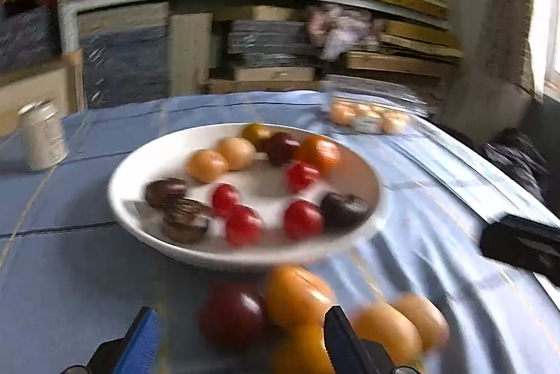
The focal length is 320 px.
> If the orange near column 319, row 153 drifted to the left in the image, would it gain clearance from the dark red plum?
no
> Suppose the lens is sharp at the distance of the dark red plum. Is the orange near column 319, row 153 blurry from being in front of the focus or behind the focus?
behind the focus
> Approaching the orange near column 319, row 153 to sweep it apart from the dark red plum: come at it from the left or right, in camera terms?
left
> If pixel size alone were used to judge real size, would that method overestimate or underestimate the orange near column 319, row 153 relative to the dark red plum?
underestimate
